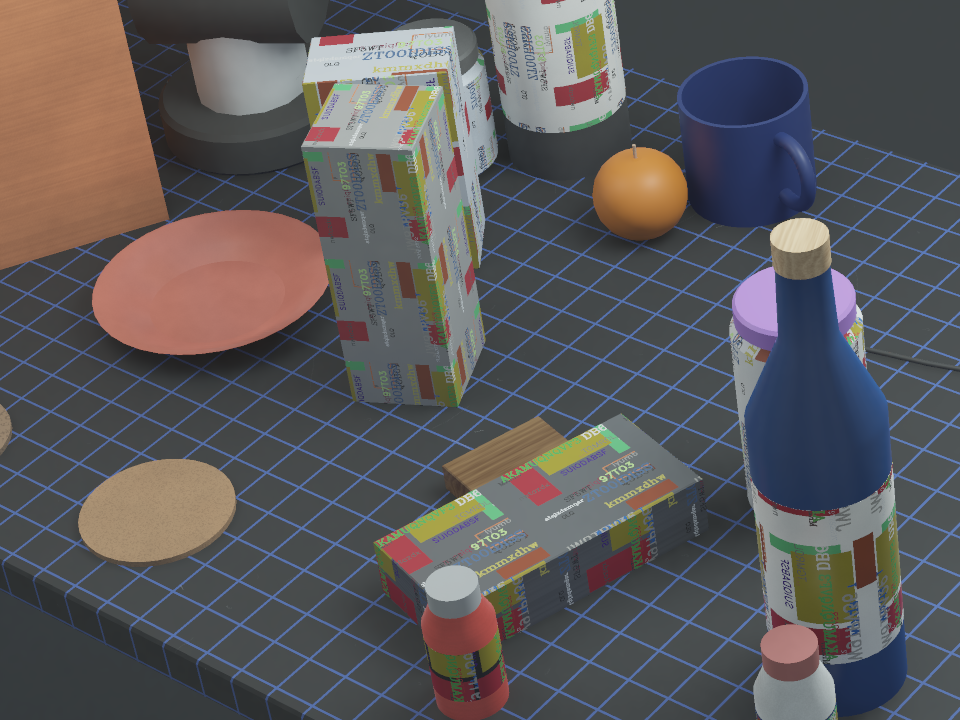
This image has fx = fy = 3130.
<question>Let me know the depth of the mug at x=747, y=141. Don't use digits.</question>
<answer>Seven feet.</answer>
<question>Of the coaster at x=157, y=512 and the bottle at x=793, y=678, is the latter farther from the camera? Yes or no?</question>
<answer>No.</answer>
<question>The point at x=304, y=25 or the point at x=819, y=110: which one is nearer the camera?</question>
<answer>The point at x=304, y=25.</answer>
